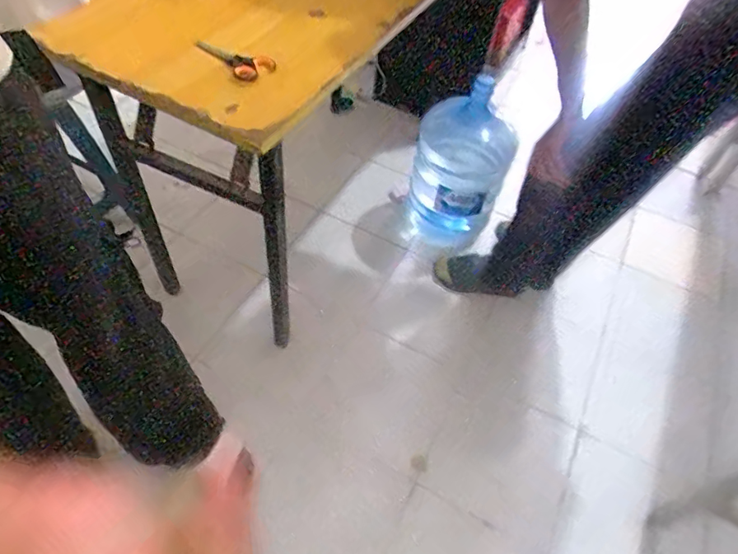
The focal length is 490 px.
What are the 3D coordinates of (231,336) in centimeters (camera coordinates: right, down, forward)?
(-38.0, 16.6, 137.2)

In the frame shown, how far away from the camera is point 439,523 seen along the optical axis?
3.621ft

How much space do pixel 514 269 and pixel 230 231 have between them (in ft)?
2.676

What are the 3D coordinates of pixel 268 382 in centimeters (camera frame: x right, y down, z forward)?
(-27.2, 28.3, 133.5)

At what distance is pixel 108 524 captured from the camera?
1043mm

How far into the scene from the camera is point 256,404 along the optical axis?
1.313 m

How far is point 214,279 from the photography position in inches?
54.80

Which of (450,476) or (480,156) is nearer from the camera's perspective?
(450,476)

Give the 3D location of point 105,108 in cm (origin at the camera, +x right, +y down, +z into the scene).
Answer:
(-47.4, -30.2, 88.8)

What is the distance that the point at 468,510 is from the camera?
1105mm

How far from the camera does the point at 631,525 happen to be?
1094mm

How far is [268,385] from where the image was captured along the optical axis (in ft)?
4.377

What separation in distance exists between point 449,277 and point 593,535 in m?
0.717

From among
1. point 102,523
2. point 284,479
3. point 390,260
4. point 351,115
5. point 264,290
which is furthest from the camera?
point 351,115

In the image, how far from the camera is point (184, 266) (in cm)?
138.4

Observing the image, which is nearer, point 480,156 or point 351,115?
point 480,156

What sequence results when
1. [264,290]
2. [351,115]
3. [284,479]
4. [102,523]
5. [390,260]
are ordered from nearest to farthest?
[102,523]
[284,479]
[264,290]
[390,260]
[351,115]

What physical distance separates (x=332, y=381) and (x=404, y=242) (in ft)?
1.528

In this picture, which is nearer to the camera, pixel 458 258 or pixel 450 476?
pixel 450 476

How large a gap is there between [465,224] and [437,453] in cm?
62.6

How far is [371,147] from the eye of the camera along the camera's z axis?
5.830ft

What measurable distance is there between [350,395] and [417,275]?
1.334ft

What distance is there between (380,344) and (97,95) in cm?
85.9
